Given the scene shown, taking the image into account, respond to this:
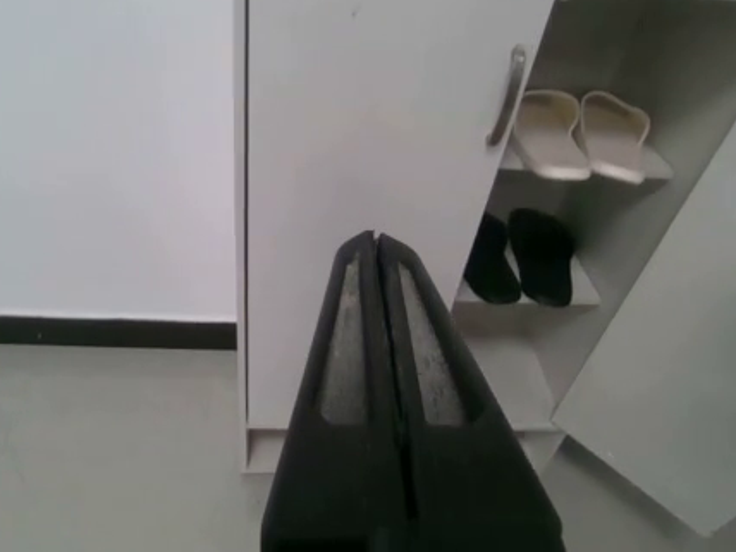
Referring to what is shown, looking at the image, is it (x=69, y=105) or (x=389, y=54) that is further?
(x=69, y=105)

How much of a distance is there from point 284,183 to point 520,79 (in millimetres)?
227

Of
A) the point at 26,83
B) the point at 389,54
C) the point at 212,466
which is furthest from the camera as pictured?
the point at 212,466

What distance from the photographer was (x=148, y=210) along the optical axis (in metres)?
0.868

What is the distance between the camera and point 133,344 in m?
1.046

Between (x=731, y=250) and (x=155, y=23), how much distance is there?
28.62 inches

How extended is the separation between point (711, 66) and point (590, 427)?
50.8cm

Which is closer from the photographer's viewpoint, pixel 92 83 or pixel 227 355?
pixel 92 83

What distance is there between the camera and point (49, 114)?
750 mm

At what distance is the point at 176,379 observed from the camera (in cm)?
101.5

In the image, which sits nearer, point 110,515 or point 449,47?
point 449,47

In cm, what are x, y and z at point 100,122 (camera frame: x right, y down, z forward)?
(-37.8, -21.7, 76.7)

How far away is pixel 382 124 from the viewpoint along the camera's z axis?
1.665ft

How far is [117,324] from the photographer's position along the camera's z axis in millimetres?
1008

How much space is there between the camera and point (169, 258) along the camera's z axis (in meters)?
0.935

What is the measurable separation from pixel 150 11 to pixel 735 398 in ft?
2.805

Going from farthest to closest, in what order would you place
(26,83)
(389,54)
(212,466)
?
(212,466) > (26,83) > (389,54)

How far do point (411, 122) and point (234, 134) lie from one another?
15.9cm

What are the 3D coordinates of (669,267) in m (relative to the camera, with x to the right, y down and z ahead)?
(0.354, -0.010, 0.684)

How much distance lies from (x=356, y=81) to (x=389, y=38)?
0.043 m

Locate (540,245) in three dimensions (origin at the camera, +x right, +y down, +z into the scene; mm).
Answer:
(260, -48, 874)

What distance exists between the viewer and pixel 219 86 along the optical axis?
75.3 centimetres

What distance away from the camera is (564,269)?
33.32 inches
